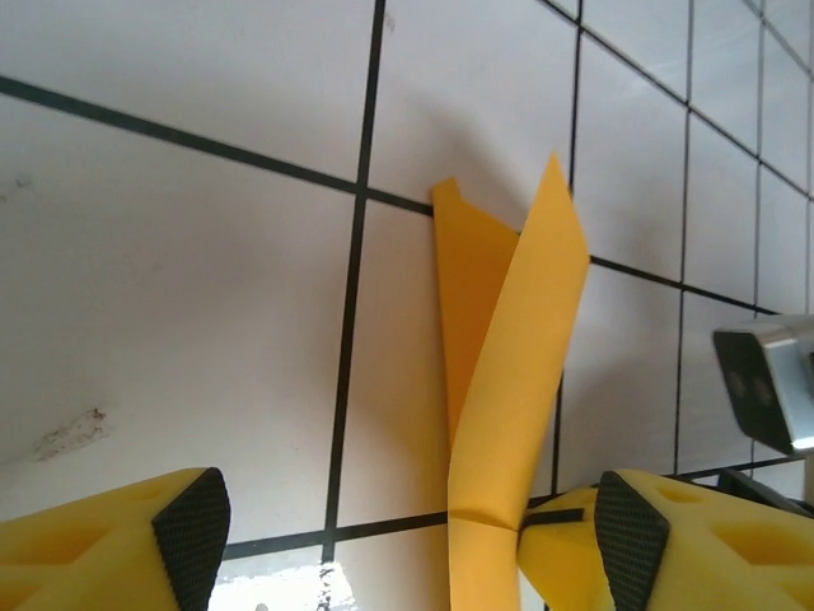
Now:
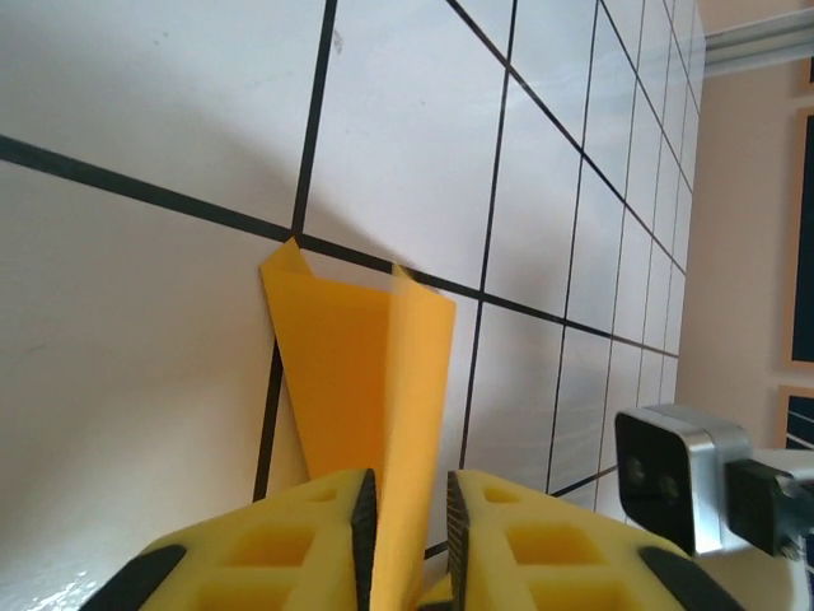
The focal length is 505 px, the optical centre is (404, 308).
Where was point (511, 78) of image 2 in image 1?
[587, 37]
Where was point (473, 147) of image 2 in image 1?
[545, 104]
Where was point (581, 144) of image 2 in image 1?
[686, 99]
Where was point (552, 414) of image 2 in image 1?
[674, 384]
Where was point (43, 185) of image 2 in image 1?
[158, 144]
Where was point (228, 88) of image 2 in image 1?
[294, 65]
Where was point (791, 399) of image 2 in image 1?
out of view
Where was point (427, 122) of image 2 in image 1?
[490, 83]
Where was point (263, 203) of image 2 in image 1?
[331, 157]
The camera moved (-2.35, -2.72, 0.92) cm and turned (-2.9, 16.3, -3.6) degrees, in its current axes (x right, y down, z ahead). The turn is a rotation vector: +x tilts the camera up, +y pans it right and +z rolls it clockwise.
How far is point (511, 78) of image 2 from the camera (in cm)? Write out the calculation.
In image 1: (587, 37)
Lens distortion: small
Without the rotation = (587, 37) rotated by (2.9, -16.3, 3.6) degrees = (455, 29)
Shift in x = 455 − 511 = -56 px
Pixels from centre = 455 − 404 = 51 px
Depth = (focal length × move right − pixels from centre × move ahead) ÷ shift = (505 × (-2.35) − 51 × 0.92) ÷ (-56) = (-1186.75 − 46.92) ÷ (-56) = -1233.67 ÷ (-56) = 22.0 cm
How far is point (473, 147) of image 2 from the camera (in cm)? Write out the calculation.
In image 1: (545, 104)
Lens distortion: small
Without the rotation = (545, 104) rotated by (2.9, -16.3, 3.6) degrees = (412, 87)
Shift in x = 412 − 473 = -61 px
Pixels from centre = 412 − 404 = 8 px
Depth = (focal length × move right − pixels from centre × move ahead) ÷ shift = (505 × (-2.35) − 8 × 0.92) ÷ (-61) = (-1186.75 − 7.36) ÷ (-61) = -1194.11 ÷ (-61) = 19.6 cm
